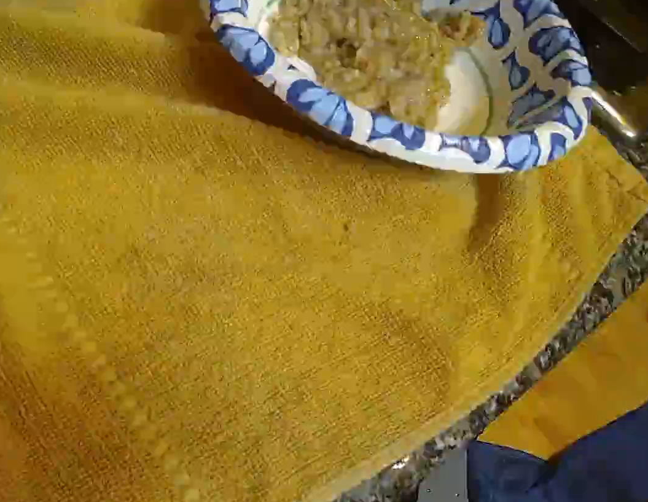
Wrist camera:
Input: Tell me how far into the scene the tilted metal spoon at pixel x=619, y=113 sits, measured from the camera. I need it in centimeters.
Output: 34.7 centimeters
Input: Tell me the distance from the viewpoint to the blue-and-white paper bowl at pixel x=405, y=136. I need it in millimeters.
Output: 225 millimeters
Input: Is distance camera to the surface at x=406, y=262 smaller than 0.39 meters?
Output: yes
